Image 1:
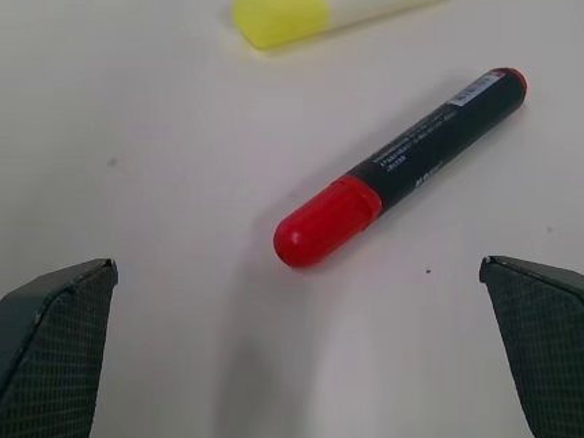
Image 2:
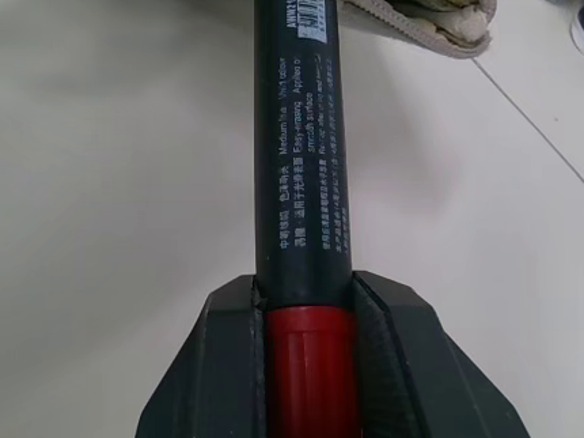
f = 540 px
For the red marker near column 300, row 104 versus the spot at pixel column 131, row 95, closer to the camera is the red marker near column 300, row 104.
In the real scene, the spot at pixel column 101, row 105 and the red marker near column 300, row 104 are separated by 10.3 cm, point to point.
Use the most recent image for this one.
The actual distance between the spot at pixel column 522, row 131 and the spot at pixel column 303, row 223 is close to 23.0 cm.
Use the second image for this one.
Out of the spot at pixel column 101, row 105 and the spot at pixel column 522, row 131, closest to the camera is the spot at pixel column 101, row 105.
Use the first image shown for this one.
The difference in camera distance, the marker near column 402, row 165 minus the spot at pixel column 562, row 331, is 9.0 cm.
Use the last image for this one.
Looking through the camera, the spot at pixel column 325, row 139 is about 9.6 cm away.
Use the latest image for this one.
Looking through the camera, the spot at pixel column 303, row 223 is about 9.0 cm away.
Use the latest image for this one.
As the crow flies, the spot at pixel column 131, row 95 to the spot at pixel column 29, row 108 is 3.3 cm.
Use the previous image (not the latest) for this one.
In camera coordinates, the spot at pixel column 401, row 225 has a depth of 17.7 cm.
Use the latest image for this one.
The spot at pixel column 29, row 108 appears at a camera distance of 16.4 cm.
